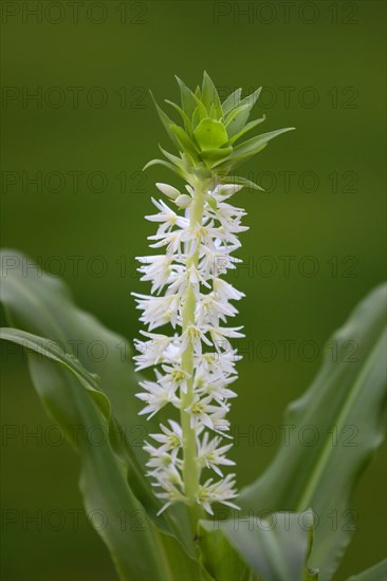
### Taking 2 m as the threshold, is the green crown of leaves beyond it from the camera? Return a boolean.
False

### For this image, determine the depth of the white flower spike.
0.686 m.

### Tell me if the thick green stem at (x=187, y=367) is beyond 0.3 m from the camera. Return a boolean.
True

